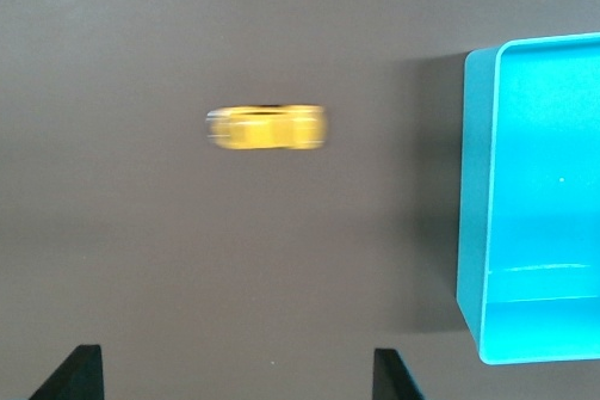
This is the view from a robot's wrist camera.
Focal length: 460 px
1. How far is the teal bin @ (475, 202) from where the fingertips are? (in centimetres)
38.2 centimetres
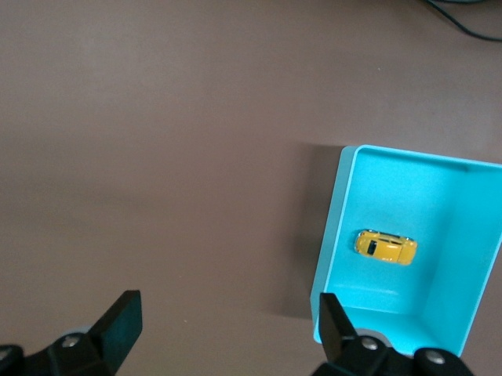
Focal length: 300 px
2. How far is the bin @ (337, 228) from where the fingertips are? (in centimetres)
30.8 centimetres
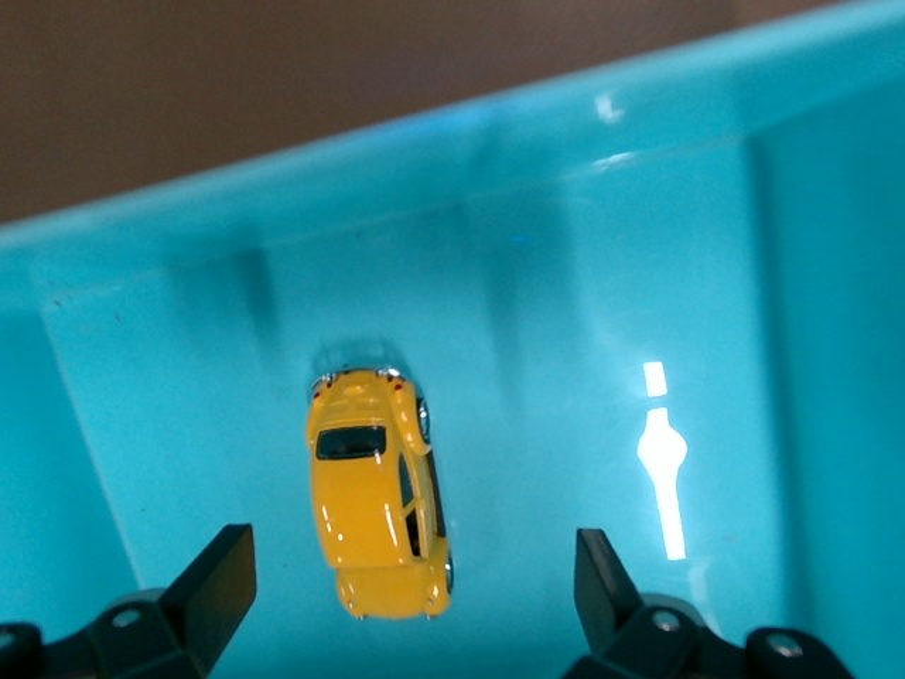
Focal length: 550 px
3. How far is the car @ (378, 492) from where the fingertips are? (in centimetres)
3.4 centimetres
